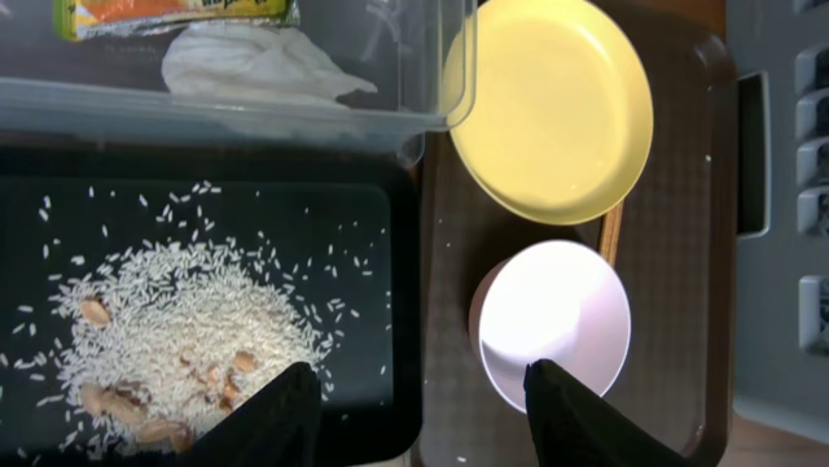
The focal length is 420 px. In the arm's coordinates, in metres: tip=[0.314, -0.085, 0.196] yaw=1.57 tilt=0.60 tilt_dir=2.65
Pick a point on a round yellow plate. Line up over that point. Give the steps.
Round yellow plate: pixel (553, 134)
Spot straight below the gripper: (325, 301)
Error right in the image ≈ 0.180 m
Error up in the image ≈ 0.133 m
Image right, in the arm's axes = (cos(yaw), sin(yaw)) = (cos(1.57), sin(1.57)) = (0.001, 1.000)
Image up, in the arm's axes = (-sin(yaw), cos(yaw)) = (-1.000, 0.001)
Move = error right × image right + error up × image up = 0.180 × (0.001, 1.000) + 0.133 × (-1.000, 0.001) = (-0.133, 0.180) m
New position = tip + move = (0.314, -0.085) + (-0.133, 0.180) = (0.181, 0.095) m
Distance to move = √((-0.133)² + 0.180²) = 0.224 m
Lined up before the move (within 0.02 m)? 0.224 ≥ 0.02, so no
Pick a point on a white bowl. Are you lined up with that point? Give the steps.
White bowl: pixel (551, 309)
Spot straight below the gripper: (325, 301)
Error right in the image ≈ 0.176 m
Error up in the image ≈ -0.010 m
Image right, in the arm's axes = (cos(yaw), sin(yaw)) = (cos(1.57), sin(1.57)) = (0.001, 1.000)
Image up, in the arm's axes = (-sin(yaw), cos(yaw)) = (-1.000, 0.001)
Move = error right × image right + error up × image up = 0.176 × (0.001, 1.000) + (-0.010) × (-1.000, 0.001) = (0.010, 0.176) m
New position = tip + move = (0.314, -0.085) + (0.010, 0.176) = (0.324, 0.091) m
Distance to move = √(0.010² + 0.176²) = 0.176 m
Lined up (within 0.02 m)? 0.176 ≥ 0.02, so no
